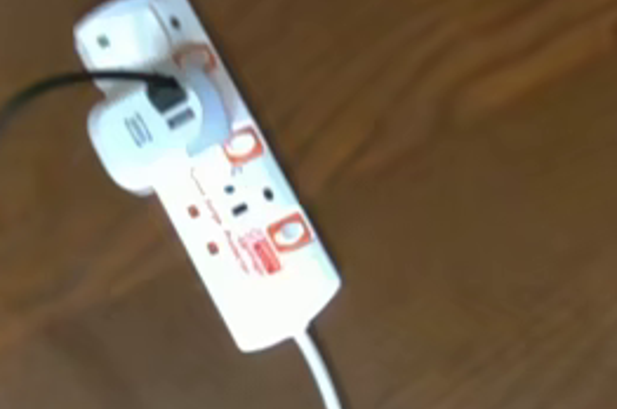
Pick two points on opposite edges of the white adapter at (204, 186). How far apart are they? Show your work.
Real span: about 20.8 cm
Endpoints: (103, 5), (288, 337)
Apparent span = sqrt((288 - 103)^2 + (337 - 5)^2) = 380 px
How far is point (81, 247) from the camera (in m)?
0.439
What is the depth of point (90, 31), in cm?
42.1
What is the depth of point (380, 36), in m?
0.438
